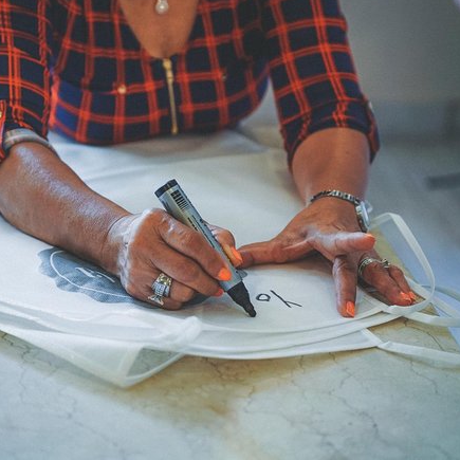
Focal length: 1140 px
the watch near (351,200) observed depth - 45 inches
